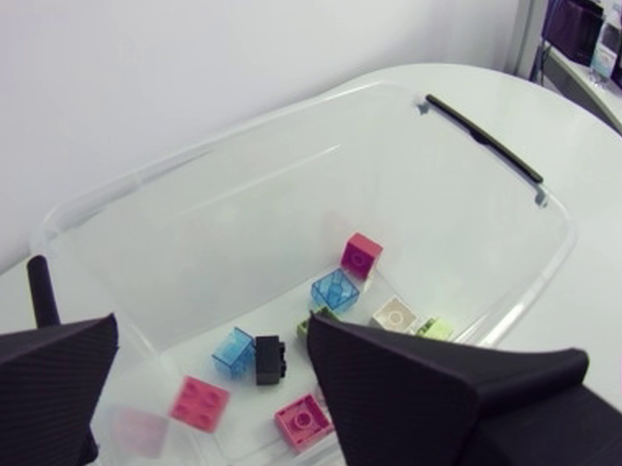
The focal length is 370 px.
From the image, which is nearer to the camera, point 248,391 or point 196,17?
point 248,391

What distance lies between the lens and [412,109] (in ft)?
0.883

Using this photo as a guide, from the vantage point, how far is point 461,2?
2.733ft

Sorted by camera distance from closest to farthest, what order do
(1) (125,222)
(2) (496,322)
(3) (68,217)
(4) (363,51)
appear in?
(2) (496,322)
(3) (68,217)
(1) (125,222)
(4) (363,51)

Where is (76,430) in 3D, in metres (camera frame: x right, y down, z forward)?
(-0.052, 0.048, 0.066)

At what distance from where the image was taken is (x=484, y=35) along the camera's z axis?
3.537ft

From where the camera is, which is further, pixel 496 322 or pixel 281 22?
pixel 281 22

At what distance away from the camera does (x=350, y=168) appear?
0.302m

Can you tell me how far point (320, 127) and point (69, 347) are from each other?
0.739 feet

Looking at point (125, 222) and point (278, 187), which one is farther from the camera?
point (278, 187)

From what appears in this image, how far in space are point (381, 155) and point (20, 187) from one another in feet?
1.213

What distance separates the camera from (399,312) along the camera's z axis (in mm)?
319

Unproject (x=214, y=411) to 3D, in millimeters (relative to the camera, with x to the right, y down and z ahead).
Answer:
(-65, 132, 246)

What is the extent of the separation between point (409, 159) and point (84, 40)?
0.324 metres

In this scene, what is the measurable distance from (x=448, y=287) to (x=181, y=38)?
38.1 cm

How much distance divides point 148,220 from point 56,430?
171 millimetres

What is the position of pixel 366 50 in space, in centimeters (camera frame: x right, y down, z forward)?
(12.2, -33.7, 64.0)

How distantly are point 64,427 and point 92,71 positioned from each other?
0.366 m

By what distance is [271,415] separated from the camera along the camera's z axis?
275 millimetres

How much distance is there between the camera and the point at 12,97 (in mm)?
252

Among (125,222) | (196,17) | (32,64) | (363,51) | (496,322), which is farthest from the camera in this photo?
(363,51)

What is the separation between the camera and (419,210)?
0.308m

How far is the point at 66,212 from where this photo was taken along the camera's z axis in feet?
0.564
